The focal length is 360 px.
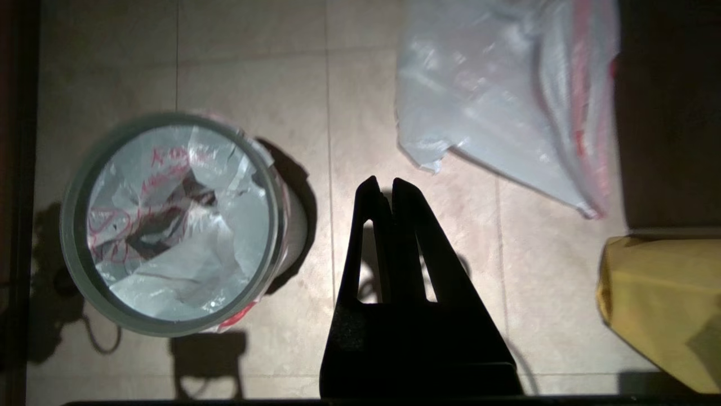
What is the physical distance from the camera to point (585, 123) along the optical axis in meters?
0.546

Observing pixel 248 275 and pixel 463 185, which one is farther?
pixel 463 185

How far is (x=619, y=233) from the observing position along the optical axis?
0.628 m

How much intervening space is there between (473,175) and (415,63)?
0.222 m

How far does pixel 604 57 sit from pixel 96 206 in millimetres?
756

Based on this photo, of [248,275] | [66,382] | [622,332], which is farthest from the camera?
[66,382]

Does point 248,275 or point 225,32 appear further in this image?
point 225,32

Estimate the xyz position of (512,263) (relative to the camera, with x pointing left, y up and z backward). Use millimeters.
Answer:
(-267, -105, -642)

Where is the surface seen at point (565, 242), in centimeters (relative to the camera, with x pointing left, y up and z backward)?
(-35.9, -6.9, -63.6)

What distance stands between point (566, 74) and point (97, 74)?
880 mm

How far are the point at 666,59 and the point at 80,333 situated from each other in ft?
3.946

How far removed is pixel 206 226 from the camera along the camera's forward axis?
46.3cm

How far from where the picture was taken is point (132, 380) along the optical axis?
68.3 cm

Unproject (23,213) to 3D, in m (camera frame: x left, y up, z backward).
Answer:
(0.671, -0.020, -0.713)

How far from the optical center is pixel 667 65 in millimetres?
639

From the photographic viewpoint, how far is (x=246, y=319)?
2.221 ft

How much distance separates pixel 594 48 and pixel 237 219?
575 millimetres

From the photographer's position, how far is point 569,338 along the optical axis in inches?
24.52

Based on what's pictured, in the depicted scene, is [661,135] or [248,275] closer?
[248,275]

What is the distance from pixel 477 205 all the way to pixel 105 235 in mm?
568

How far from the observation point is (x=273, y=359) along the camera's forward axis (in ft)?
2.183

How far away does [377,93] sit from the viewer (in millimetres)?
684

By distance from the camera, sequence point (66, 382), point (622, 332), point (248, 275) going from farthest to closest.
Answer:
1. point (66, 382)
2. point (622, 332)
3. point (248, 275)
